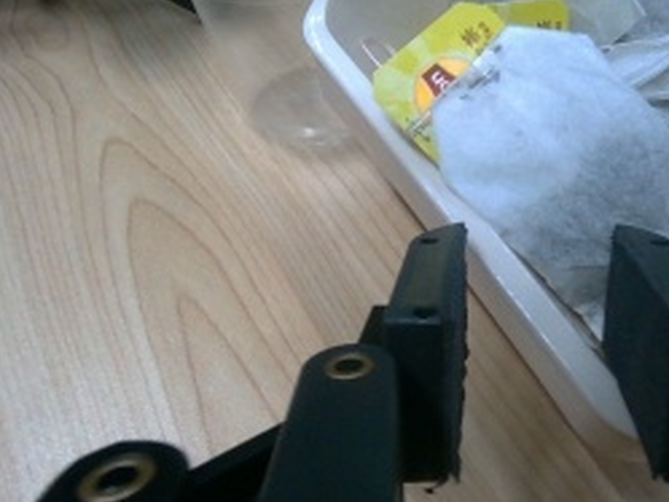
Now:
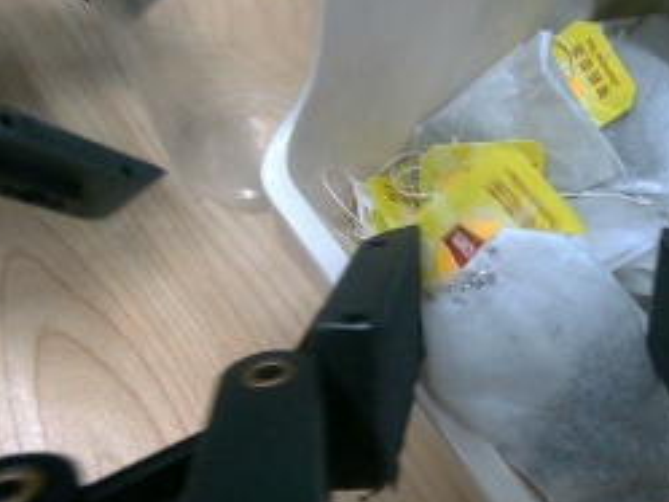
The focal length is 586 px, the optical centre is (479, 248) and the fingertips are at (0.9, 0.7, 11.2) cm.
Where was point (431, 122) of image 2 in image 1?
out of view
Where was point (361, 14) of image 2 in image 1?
out of view
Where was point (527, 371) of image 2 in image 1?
[531, 163]
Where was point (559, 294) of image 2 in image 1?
[564, 90]
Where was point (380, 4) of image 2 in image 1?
out of view
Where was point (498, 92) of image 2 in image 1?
out of view
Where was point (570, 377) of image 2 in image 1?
[573, 169]
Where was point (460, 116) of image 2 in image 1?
out of view
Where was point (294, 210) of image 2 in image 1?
[334, 57]
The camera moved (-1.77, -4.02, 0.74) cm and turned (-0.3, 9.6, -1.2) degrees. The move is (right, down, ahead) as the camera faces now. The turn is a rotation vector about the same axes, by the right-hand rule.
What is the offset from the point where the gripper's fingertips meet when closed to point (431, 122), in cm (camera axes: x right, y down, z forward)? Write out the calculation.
Same point in image 1: out of view, so can't triangulate
Depth by eye ≈ 15.8 cm
Right of the camera = (x - centre x) · depth / focal length = (431 - 479) · 15.8 / 586 = -1.3 cm
Down from the camera = (y - centre y) · depth / focal length = (122 - 248) · 15.8 / 586 = -3.4 cm
From the fingertips = (right, down, depth) - fingertips = (-1.3, -3.4, 15.8) - (0.9, 0.7, 11.2) = (-2.2, -4.1, 4.6) cm
Would closing now pinch that exact spot? no
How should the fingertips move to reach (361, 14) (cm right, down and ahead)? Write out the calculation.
Same point in image 1: out of view, so can't triangulate
Depth by eye ≈ 11.7 cm
Right of the camera = (x - centre x) · depth / focal length = (361 - 479) · 11.7 / 586 = -2.4 cm
Down from the camera = (y - centre y) · depth / focal length = (14 - 248) · 11.7 / 586 = -4.7 cm
From the fingertips = (right, down, depth) - fingertips = (-2.4, -4.7, 11.7) - (0.9, 0.7, 11.2) = (-3.3, -5.4, 0.5) cm
Would closing now pinch that exact spot? no
